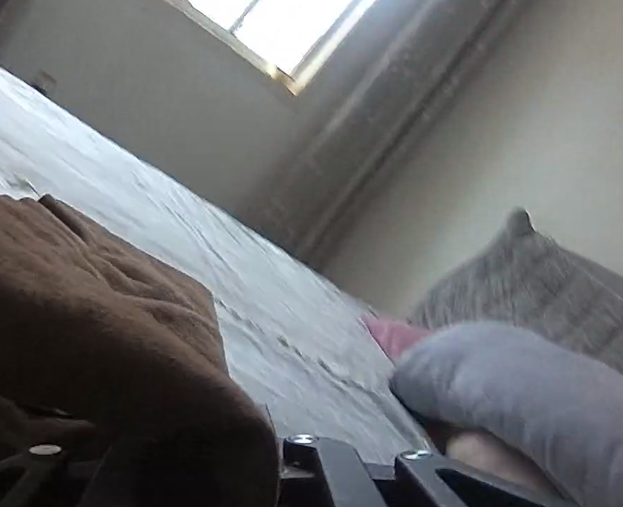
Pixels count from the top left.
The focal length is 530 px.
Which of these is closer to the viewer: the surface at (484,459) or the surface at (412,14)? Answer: It's the surface at (484,459).
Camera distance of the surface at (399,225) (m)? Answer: Somewhere near 2.52 m.
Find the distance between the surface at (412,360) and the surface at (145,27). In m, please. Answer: Approximately 1.88 m.
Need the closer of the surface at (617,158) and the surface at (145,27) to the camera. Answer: The surface at (617,158) is nearer.
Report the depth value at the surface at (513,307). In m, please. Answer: Close to 1.66 m.
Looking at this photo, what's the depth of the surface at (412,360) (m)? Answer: Around 1.18 m.
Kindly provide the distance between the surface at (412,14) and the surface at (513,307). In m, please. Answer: Straight line: 1.60 m.
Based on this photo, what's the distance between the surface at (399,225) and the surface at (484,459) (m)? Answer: Approximately 1.70 m.
